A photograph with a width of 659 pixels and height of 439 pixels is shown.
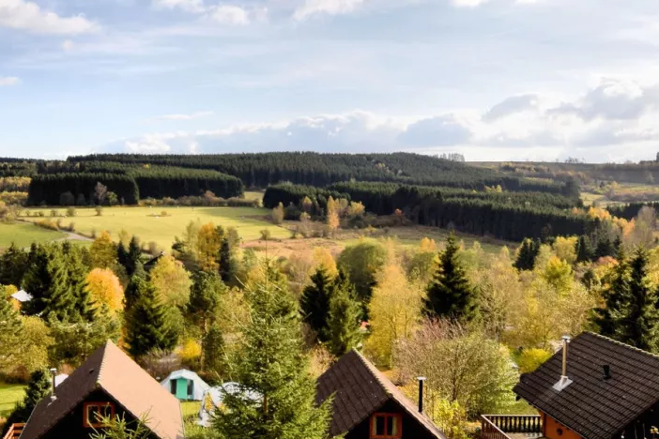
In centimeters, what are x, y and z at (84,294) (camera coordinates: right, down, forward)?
(-2121, 658, 5672)

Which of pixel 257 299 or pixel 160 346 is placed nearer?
pixel 257 299

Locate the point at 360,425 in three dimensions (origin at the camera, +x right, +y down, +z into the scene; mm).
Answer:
(933, 7330, 24951)

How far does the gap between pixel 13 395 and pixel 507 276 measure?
38607 millimetres

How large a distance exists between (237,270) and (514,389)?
4577cm

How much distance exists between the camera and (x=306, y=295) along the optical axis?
53572mm

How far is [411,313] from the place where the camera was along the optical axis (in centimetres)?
4770

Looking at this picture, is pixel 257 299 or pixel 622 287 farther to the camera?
pixel 622 287

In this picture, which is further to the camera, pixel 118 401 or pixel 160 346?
pixel 160 346

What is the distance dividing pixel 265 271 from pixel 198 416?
2930 cm

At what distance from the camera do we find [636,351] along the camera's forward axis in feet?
97.2

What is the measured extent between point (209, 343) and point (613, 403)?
25.0m

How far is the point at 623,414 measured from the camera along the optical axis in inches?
1023

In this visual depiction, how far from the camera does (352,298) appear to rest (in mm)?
51095

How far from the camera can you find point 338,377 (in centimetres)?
2905

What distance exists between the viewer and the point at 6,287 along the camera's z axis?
147 ft

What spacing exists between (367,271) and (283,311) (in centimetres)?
5136

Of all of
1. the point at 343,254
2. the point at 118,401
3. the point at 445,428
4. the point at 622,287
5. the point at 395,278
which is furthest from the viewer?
the point at 343,254

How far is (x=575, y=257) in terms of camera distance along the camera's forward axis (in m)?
84.2

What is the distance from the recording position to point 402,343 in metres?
40.9

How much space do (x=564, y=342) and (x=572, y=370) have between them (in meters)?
1.31

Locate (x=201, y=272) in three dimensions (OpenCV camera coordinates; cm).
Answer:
(-1275, 531, 6610)

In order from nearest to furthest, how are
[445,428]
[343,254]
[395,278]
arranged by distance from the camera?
1. [445,428]
2. [395,278]
3. [343,254]
